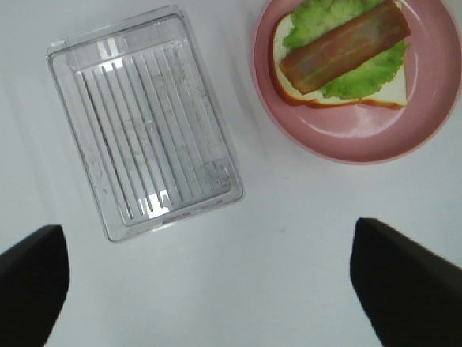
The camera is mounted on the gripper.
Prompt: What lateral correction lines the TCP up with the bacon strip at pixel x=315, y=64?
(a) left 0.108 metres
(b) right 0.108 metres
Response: b

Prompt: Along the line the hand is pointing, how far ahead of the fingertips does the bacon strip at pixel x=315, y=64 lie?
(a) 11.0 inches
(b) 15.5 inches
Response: a

